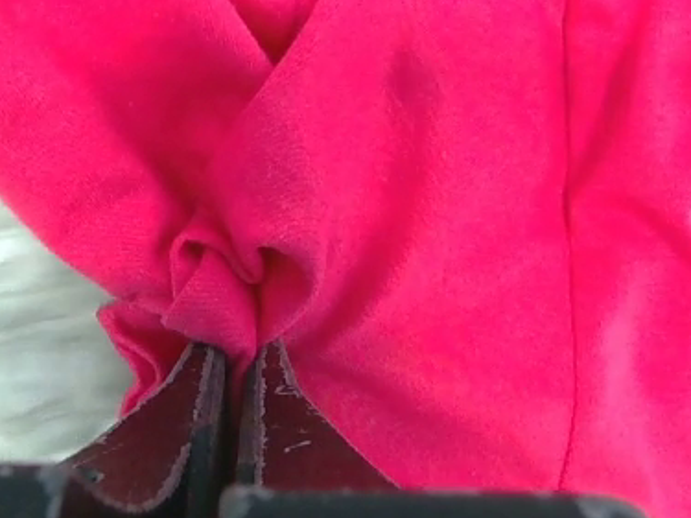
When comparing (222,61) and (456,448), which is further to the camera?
(456,448)

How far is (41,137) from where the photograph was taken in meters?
0.116

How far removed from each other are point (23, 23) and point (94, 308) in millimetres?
57

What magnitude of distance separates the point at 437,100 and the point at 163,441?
92 millimetres

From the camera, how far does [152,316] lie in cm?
13.6

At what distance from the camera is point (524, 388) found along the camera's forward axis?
16.1cm

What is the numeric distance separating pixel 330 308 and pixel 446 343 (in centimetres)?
2.7

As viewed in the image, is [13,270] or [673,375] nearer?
[13,270]

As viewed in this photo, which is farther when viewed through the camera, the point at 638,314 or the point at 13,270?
the point at 638,314

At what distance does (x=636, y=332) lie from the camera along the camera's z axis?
0.561 ft

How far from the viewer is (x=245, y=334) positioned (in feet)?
0.438

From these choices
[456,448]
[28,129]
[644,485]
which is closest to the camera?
[28,129]

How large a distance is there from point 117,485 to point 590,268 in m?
0.126

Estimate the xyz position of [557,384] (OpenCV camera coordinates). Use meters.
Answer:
(0.047, 0.028, 0.165)

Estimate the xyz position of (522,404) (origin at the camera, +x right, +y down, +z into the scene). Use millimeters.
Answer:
(38, 32, 161)

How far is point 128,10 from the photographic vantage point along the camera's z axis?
120 millimetres

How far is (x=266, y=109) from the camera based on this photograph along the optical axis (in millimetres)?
130

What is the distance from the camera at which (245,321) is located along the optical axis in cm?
13.4

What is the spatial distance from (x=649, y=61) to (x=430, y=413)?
0.293ft

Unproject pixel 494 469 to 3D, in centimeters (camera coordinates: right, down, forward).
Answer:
(3.2, 4.6, 16.2)

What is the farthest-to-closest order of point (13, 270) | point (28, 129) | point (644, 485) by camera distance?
point (644, 485) > point (13, 270) > point (28, 129)

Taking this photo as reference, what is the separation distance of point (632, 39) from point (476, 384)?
82 mm

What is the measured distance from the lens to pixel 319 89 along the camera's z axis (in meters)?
0.135
